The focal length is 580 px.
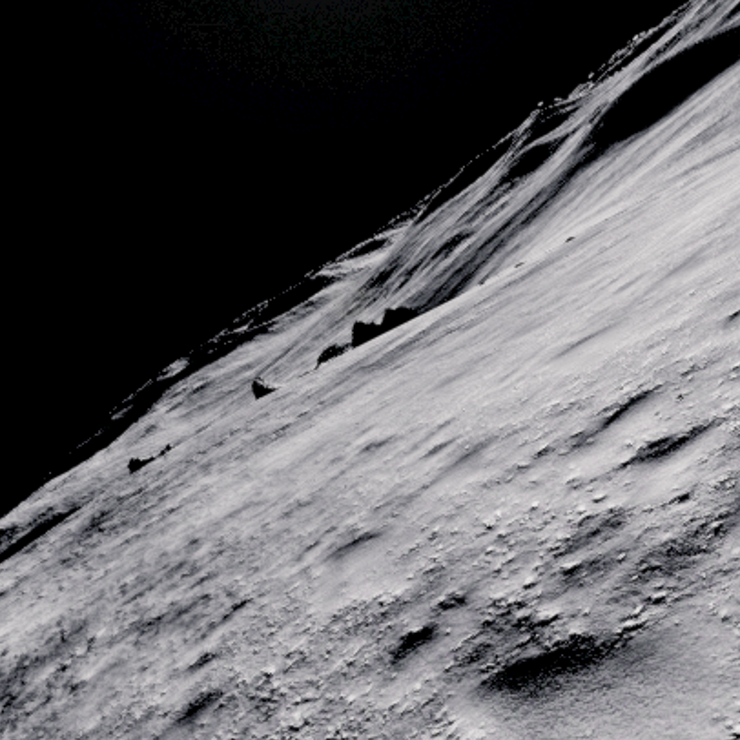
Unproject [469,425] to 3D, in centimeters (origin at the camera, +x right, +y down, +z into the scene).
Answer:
(137, 82, 810)

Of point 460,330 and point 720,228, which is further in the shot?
point 460,330

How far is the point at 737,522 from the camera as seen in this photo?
3.02 metres

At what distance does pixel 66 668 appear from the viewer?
38.6 feet

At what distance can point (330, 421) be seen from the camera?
1759 cm

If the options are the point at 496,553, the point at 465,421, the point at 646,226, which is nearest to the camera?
the point at 496,553

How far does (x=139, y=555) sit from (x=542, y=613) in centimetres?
1807

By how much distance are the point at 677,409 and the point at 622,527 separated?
4.55 feet

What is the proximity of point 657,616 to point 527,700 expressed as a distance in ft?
2.59

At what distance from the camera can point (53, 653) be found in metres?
13.9

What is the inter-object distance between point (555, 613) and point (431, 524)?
2515 mm

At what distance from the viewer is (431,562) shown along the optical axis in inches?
200

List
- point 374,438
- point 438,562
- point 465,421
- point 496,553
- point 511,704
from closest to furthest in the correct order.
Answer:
point 511,704
point 496,553
point 438,562
point 465,421
point 374,438

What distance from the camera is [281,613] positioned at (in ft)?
21.3

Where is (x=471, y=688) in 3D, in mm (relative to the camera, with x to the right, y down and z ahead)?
(602, 1911, 3332)

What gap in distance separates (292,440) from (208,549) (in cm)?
675

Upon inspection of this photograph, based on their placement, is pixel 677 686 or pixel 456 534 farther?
pixel 456 534

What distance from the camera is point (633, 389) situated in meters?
5.50

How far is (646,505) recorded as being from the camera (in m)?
3.72

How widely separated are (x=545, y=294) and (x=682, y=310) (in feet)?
26.0

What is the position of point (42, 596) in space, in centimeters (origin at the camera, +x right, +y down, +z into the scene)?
(-1472, 1029, 2513)

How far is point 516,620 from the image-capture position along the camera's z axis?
11.8 ft

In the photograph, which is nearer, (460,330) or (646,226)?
(646,226)
